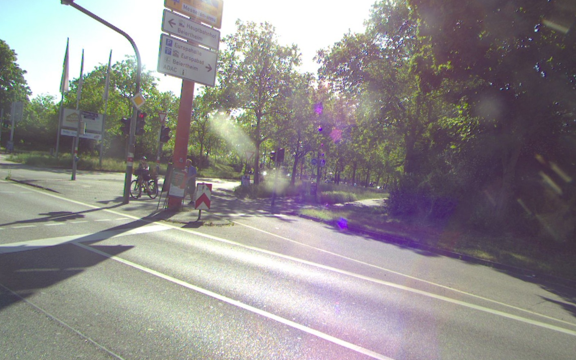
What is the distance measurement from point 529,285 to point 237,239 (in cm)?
665

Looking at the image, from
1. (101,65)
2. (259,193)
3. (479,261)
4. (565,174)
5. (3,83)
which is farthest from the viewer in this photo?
(3,83)

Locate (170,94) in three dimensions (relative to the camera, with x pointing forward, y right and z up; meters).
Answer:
(78.60, -21.83, 15.49)

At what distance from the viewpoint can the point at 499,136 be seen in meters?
12.2

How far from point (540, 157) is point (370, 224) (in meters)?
7.28

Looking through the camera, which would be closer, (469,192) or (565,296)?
(565,296)

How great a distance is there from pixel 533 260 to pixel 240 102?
27.1 m

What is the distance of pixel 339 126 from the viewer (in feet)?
96.6

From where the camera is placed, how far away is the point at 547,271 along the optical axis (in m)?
9.46

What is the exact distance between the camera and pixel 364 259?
356 inches

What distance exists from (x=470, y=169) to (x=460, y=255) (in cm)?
817

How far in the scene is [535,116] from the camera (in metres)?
11.2

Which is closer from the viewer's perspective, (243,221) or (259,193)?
(243,221)

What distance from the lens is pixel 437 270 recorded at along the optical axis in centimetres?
876

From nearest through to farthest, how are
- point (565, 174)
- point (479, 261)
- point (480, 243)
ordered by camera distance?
point (479, 261)
point (480, 243)
point (565, 174)

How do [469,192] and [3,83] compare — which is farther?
[3,83]

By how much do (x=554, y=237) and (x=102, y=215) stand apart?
12.9 metres

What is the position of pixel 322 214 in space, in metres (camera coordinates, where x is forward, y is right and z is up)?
(17.44, 1.52, -1.44)

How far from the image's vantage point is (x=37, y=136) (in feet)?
211

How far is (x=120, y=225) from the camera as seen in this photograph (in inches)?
391

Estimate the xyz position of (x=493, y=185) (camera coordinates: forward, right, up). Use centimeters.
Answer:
(1542, 815, -21)

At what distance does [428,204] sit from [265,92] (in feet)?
68.2

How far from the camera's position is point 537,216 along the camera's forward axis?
39.8 feet
